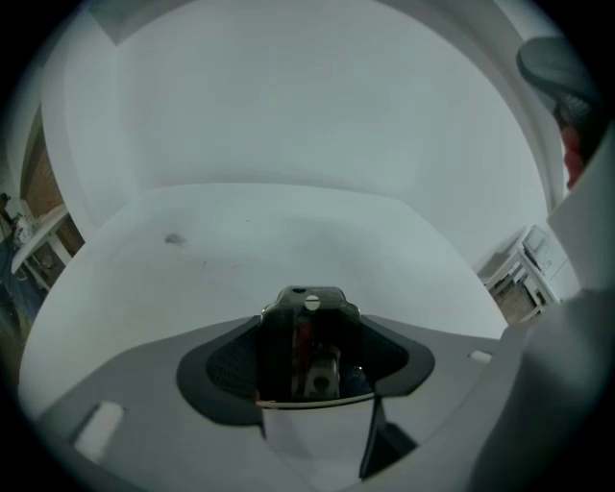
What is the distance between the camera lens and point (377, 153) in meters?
0.327

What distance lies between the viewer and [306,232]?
0.708 feet

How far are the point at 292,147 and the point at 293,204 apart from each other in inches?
6.70

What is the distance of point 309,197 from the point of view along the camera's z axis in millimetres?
303

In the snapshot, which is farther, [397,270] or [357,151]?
[357,151]

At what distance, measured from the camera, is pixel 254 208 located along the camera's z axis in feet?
0.811

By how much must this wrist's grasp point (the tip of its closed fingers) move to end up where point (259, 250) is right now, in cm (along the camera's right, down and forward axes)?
(-6.8, -4.8, 6.8)

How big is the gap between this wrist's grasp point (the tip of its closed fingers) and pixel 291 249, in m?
0.095

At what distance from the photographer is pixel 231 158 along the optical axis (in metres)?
0.322

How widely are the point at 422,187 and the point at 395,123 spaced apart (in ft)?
0.752

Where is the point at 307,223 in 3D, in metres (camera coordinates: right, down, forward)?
(-0.001, -0.036, 0.232)

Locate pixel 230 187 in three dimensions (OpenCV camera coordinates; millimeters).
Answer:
(-180, -135, 300)

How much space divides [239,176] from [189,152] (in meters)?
0.164

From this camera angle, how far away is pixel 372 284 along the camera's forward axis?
161 mm

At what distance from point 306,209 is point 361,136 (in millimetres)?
251

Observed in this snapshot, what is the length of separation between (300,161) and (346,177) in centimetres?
13.4

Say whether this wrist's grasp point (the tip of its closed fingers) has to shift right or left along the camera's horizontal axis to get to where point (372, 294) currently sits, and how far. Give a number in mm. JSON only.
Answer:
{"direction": "right", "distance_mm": 65}

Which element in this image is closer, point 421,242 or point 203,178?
point 421,242

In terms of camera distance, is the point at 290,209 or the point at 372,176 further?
the point at 372,176

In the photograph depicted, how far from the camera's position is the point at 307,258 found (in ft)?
0.591

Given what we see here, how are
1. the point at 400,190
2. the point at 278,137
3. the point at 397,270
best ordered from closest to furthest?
the point at 397,270
the point at 278,137
the point at 400,190

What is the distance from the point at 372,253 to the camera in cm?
20.2

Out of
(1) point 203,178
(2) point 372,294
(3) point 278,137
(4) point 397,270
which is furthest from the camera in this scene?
(1) point 203,178

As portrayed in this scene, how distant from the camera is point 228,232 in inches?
7.66

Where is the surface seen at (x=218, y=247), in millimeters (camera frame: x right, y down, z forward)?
(-116, 2, 172)

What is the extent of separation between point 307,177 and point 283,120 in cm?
15.5
